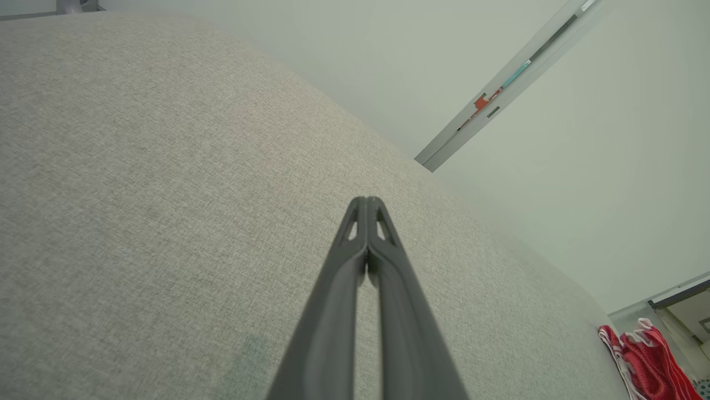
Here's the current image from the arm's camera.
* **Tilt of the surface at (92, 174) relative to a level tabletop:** 0°
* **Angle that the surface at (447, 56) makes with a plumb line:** 5°
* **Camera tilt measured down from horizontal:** 38°
